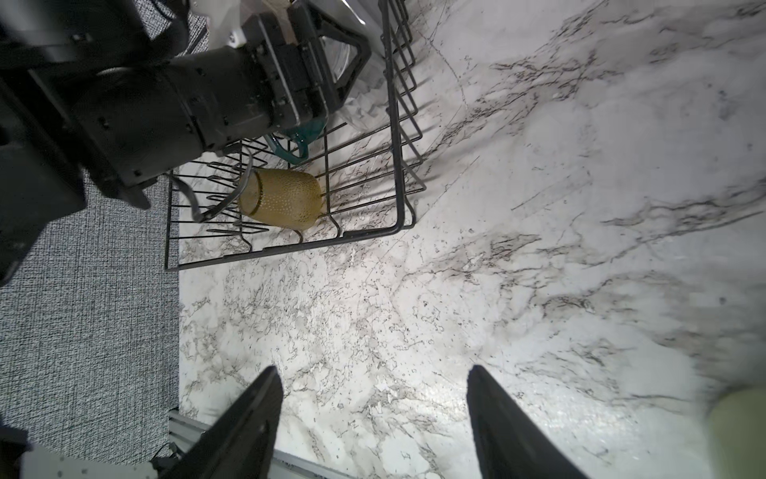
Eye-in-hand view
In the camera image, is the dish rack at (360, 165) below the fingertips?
no

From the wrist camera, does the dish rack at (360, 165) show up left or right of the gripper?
left

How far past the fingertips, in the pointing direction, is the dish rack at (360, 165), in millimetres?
approximately 281 millimetres

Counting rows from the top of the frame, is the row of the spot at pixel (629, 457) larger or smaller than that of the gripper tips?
larger

